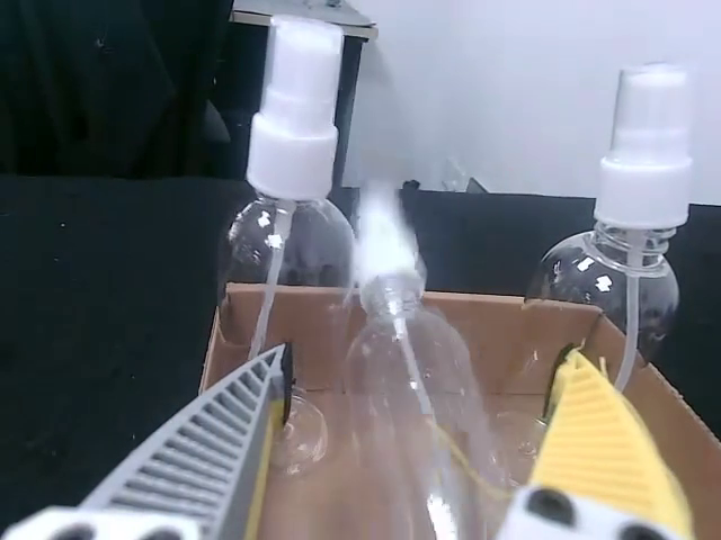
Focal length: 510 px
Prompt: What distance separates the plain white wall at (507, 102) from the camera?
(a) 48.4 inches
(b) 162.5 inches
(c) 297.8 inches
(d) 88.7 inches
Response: (a) 48.4 inches

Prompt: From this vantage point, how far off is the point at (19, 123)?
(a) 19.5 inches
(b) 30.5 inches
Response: (a) 19.5 inches

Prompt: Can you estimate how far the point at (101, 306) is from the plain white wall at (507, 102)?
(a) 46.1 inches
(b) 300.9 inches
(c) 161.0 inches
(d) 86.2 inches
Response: (a) 46.1 inches

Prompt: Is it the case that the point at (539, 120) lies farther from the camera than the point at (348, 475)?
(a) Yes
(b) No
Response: (a) Yes

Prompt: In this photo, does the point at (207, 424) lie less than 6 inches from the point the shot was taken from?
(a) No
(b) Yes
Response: (b) Yes

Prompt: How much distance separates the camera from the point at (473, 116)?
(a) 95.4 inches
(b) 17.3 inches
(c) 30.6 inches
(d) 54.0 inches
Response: (d) 54.0 inches

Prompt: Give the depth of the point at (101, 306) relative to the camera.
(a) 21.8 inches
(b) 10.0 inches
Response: (b) 10.0 inches

